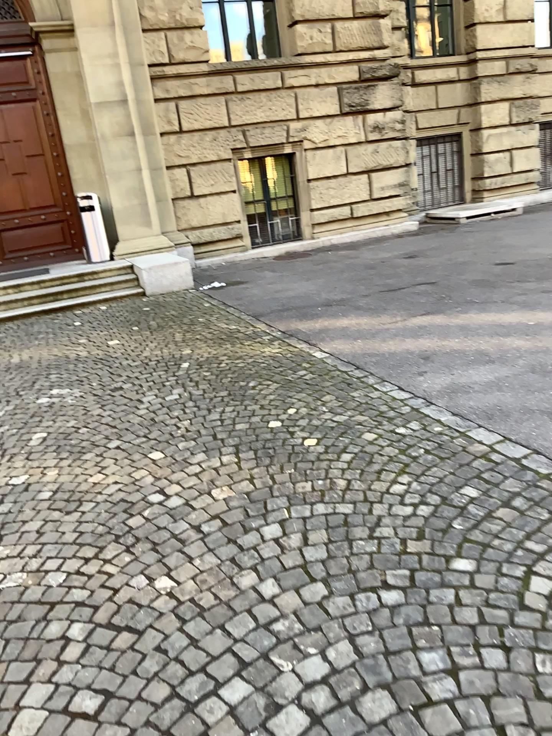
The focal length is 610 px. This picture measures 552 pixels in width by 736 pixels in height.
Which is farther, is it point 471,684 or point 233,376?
point 233,376

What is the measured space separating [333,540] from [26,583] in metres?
1.25

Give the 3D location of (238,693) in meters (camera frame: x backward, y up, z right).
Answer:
(-1.83, -1.00, -0.11)

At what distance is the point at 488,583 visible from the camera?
2.12 m

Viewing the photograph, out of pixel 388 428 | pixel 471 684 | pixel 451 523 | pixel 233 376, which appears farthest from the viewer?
pixel 233 376

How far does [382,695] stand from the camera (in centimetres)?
175

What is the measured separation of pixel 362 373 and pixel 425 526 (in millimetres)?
1859

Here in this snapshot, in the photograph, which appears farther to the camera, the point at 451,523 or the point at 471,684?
the point at 451,523

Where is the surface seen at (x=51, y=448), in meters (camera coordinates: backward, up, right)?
(-3.72, -0.54, -1.36)

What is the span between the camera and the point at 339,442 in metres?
3.28

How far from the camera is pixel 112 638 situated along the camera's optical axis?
82.8 inches

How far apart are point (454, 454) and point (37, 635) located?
200 centimetres

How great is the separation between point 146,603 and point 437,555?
1097 millimetres

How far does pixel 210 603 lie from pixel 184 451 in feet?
4.23

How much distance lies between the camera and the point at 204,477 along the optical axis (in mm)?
3109

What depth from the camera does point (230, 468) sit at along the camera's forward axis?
3160 millimetres

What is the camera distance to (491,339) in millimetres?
4605

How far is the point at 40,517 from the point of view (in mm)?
2941

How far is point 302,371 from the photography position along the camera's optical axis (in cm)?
445

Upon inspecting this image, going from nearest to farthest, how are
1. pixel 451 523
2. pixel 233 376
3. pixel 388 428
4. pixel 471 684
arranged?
pixel 471 684 → pixel 451 523 → pixel 388 428 → pixel 233 376

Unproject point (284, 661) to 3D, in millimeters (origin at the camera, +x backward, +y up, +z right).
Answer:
(-1922, -948, 31)

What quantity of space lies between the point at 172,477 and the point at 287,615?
48.1 inches
